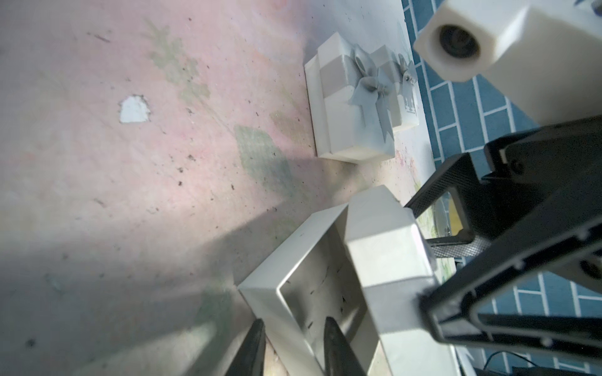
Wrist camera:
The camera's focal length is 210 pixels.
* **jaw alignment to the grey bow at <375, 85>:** 5.9 cm to the right, then 8.9 cm up
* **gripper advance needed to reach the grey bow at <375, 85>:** 11.0 cm
